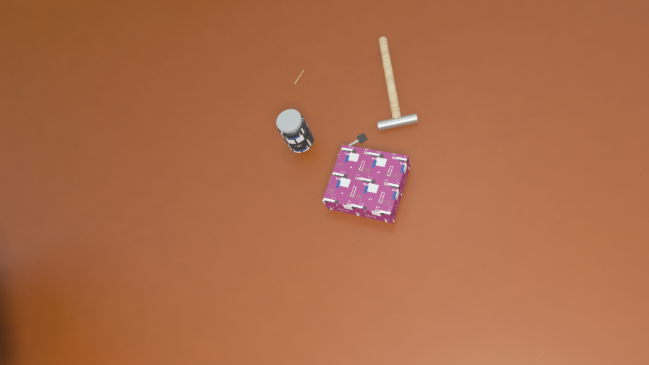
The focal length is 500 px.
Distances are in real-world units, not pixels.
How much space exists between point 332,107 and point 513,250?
0.66 m

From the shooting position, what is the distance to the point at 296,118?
4.506 feet

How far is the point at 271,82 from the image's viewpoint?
1618 mm

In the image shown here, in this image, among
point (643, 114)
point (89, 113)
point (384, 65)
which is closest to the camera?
point (643, 114)

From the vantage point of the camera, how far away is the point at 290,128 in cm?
136.4

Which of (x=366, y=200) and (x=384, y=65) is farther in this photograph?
(x=384, y=65)

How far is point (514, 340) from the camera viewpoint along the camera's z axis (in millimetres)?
1106

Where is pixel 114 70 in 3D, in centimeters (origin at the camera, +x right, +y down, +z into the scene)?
(-77.4, -41.2, 183.8)

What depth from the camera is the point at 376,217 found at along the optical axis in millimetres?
1298

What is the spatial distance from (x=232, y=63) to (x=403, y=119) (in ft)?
2.15

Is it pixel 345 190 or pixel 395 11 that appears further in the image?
pixel 395 11

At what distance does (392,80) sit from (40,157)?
1234 millimetres

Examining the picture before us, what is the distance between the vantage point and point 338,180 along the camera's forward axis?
1328 millimetres

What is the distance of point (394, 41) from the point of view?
1.56 meters

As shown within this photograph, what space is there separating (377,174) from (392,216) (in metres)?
0.12

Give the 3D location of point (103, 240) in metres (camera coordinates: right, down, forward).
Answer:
(-0.670, 0.177, 1.513)

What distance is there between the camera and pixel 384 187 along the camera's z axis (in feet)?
4.22
